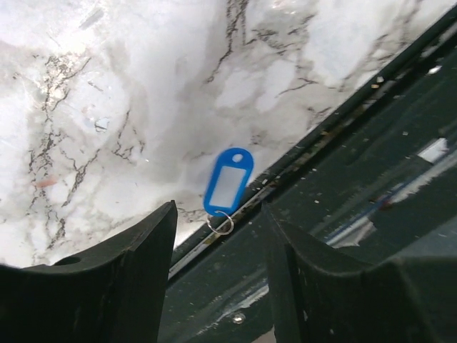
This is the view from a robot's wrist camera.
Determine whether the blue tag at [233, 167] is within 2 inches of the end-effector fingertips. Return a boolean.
true
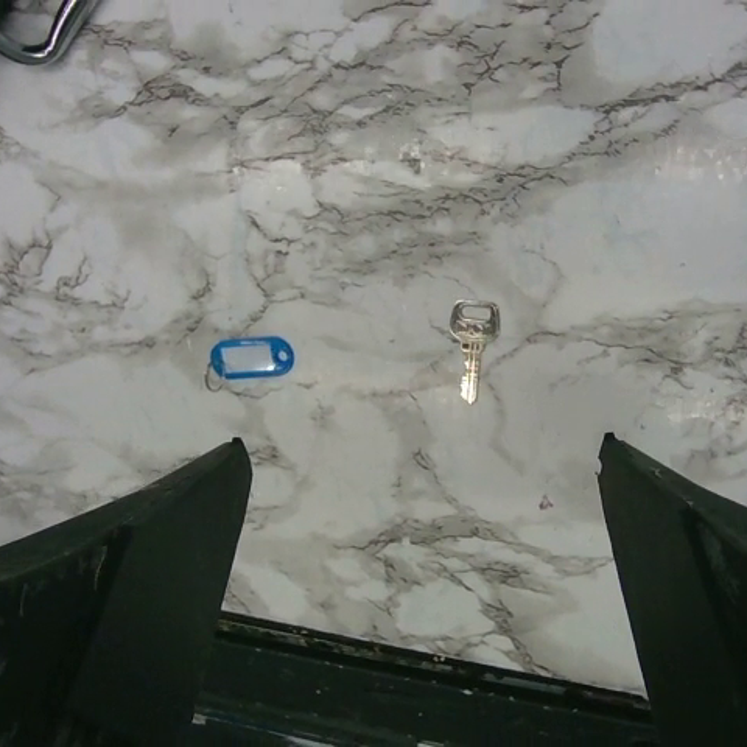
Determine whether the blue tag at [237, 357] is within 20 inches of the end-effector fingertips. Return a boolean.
true
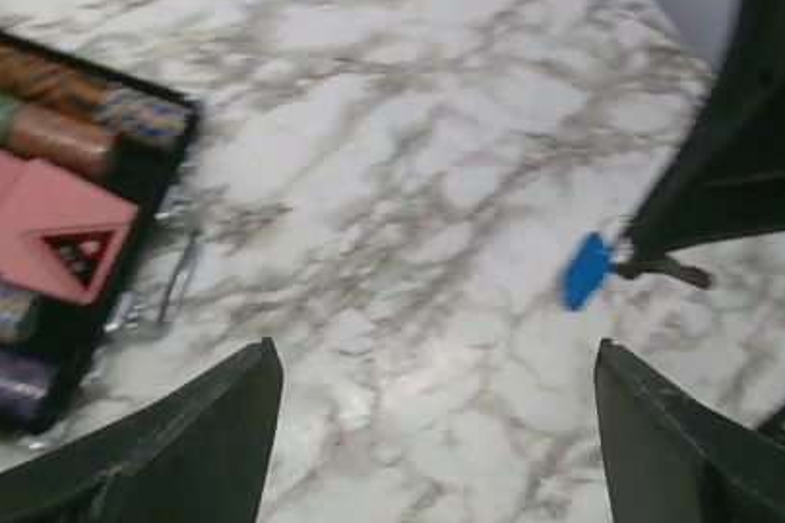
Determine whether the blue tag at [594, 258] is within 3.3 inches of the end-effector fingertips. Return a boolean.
false
